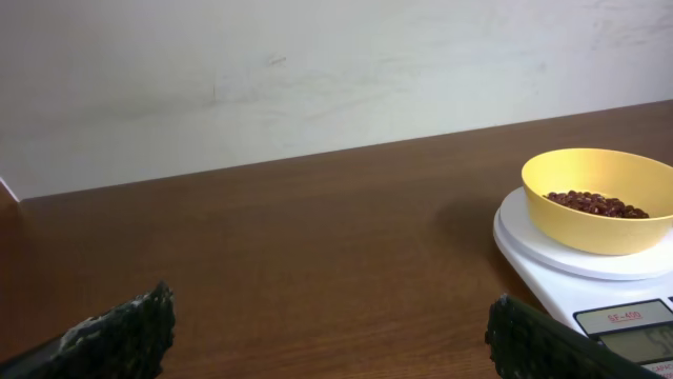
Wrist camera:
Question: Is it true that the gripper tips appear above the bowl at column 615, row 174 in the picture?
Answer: no

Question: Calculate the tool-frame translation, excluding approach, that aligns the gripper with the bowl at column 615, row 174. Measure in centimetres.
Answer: right: 26.6 cm, down: 5.6 cm

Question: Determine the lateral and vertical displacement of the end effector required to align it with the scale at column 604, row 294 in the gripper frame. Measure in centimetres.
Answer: right: 20.8 cm, down: 11.5 cm

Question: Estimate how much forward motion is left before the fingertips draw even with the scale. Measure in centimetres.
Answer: around 12.9 cm

